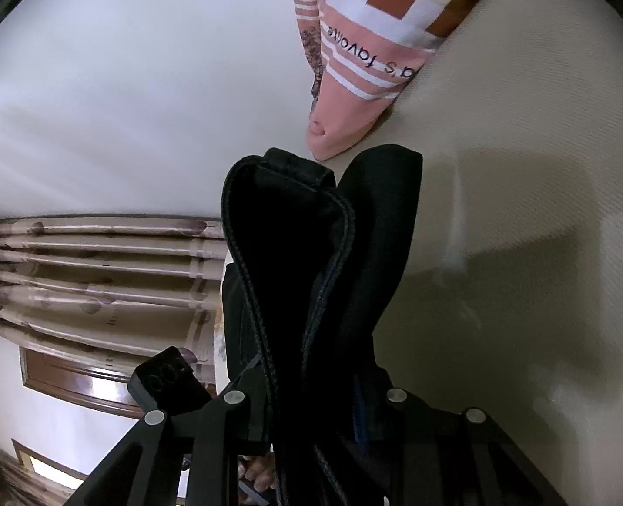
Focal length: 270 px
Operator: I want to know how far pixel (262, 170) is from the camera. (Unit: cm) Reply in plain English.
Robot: From the lens, pixel (262, 170) is about 8.8cm away.
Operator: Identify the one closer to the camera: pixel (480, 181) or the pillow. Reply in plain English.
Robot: Of the two, pixel (480, 181) and the pillow, the one nearest the camera is pixel (480, 181).
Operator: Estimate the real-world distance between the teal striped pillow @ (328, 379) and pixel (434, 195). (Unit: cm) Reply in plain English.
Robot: No teal striped pillow in view, so I can't say.
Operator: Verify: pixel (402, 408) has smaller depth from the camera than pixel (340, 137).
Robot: Yes
